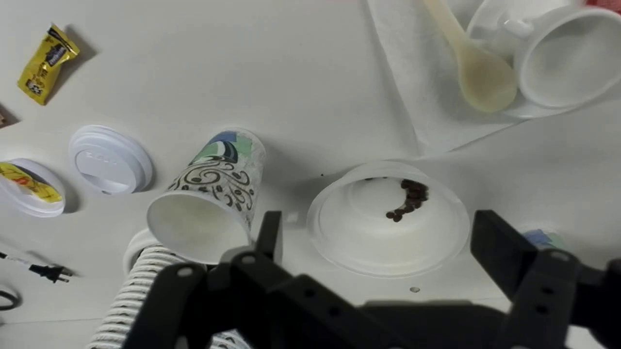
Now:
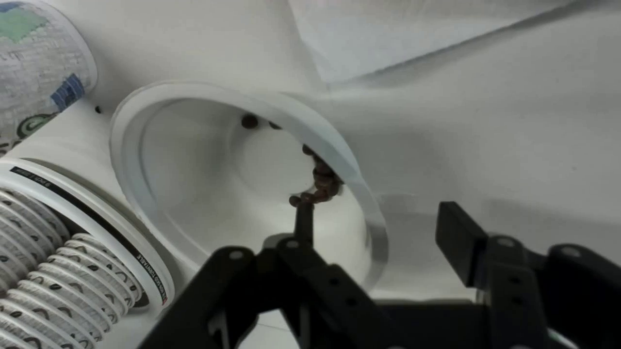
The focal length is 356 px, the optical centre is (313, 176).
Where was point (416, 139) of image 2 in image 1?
[465, 173]
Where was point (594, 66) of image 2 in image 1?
[546, 134]
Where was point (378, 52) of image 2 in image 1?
[452, 140]
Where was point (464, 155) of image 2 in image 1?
[490, 177]
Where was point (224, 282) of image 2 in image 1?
on the gripper
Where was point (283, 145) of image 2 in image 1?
[387, 185]
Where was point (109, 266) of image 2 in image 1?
hidden
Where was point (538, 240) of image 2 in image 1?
[529, 212]
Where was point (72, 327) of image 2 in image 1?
hidden
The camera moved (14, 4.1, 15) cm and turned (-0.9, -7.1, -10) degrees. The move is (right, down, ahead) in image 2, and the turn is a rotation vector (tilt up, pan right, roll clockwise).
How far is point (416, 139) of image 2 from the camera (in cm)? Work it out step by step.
Match in image 1: (465, 173)
Lens distortion: small
With the camera's turn undone = (465, 173) rotated by (0.9, 7.1, 10) degrees = (519, 199)
Parallax in x = 519 − 416 = 103 px
Pixels from centre = 519 − 313 = 206 px
Depth = (focal length × move right − pixels from centre × move ahead) ÷ parallax = (356 × 14 − 206 × 15) ÷ 103 = (4984 − 3090) ÷ 103 = 1894 ÷ 103 = 18.4 cm
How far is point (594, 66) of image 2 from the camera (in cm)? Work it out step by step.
Match in image 1: (546, 134)
Lens distortion: small
With the camera's turn undone = (546, 134) rotated by (0.9, 7.1, 10) degrees = (620, 173)
Parallax in y = 173 − 66 = 107 px
Pixels from centre = 173 − 176 = -3 px
Depth = (focal length × move down − pixels from centre × move ahead) ÷ parallax = (356 × 4.1 − (-3) × 15) ÷ 107 = (1459.6 − (-45)) ÷ 107 = 1504.6 ÷ 107 = 14.1 cm
